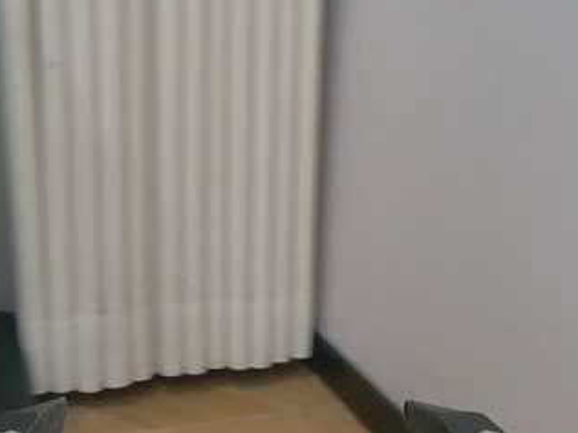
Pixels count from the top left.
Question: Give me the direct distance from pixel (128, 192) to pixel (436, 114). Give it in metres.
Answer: ~0.355 m

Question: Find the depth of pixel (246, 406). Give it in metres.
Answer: ~0.909 m

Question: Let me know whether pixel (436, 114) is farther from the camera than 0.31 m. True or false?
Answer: true

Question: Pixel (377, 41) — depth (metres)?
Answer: ~0.819 m

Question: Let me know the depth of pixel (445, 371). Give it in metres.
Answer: ~0.747 m

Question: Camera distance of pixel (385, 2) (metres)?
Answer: ~0.803 m

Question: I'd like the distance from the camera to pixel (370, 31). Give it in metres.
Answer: ~0.829 m

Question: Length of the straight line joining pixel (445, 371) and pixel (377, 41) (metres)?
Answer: ~0.365 m

